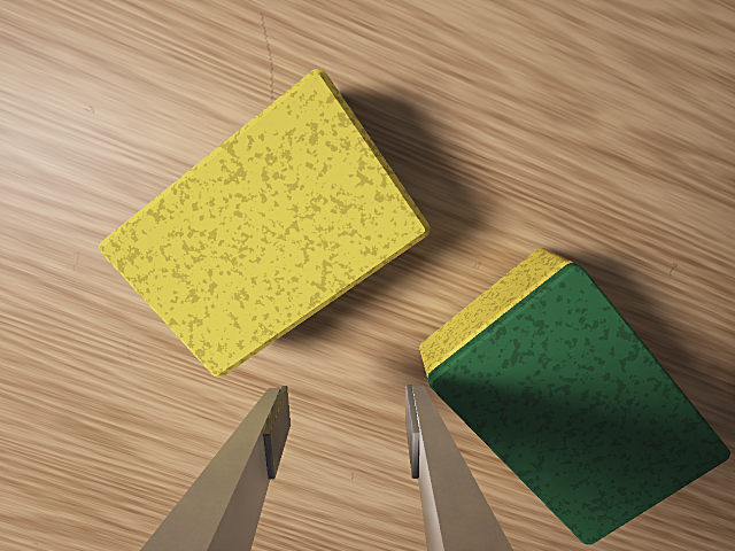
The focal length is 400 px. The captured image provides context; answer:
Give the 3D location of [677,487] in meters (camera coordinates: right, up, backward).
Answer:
(0.122, -0.084, -0.159)

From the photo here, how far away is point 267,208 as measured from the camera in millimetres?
130

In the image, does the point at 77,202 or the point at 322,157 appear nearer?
the point at 322,157

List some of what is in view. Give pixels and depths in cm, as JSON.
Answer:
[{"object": "sponge", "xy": [268, 227], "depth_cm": 13.1}]

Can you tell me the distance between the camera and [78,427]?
19.2 centimetres

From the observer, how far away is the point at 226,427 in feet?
0.63

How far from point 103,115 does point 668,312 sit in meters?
0.24

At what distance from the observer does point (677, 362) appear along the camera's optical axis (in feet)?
0.59

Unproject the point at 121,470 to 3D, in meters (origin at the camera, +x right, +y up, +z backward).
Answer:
(-0.121, -0.095, -0.198)

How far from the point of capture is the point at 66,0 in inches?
5.68

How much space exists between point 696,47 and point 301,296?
169mm

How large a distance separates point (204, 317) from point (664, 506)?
23.7cm

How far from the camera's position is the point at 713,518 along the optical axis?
204mm

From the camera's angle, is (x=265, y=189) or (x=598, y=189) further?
(x=598, y=189)

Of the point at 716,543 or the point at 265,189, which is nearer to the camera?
the point at 265,189

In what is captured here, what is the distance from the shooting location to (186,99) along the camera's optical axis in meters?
0.15

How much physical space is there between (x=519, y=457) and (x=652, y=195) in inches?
4.58

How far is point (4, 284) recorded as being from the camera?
6.80 inches
